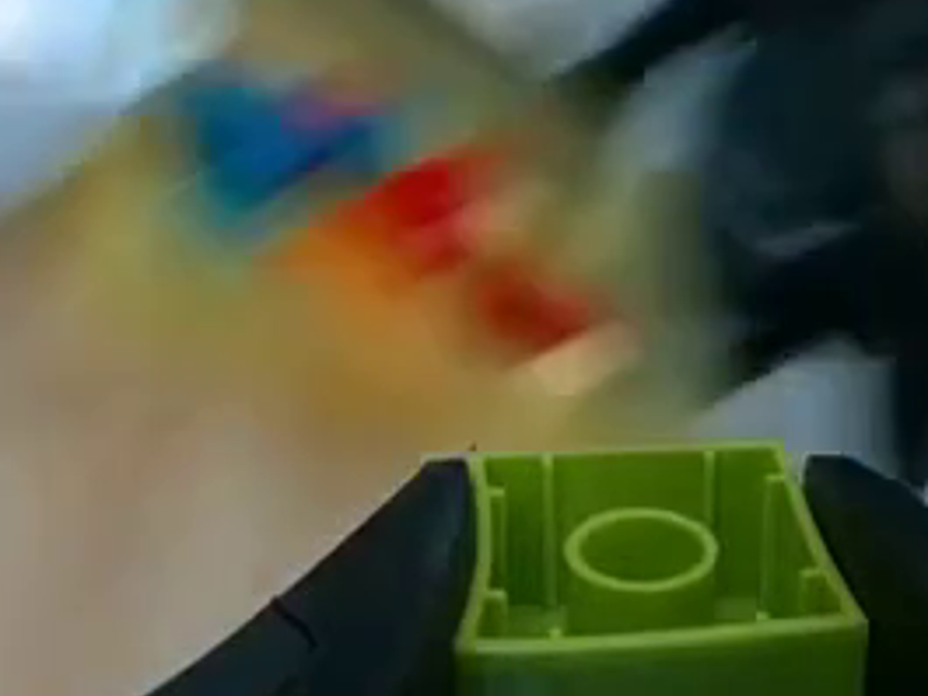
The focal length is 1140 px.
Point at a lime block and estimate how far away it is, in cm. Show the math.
Position in the image: (660, 641)
Edge pixels: (456, 656), (865, 633)
Apparent size = √((865 − 456)² + (656 − 633)²) = 410 px
Real size ≈ 3.1 cm
Distance from the camera = focal length × real size / apparent size = 1140 × 3.1 / 410 = 8.6 cm
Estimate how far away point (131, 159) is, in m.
0.38
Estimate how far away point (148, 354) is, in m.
0.35
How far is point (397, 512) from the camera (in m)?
0.09
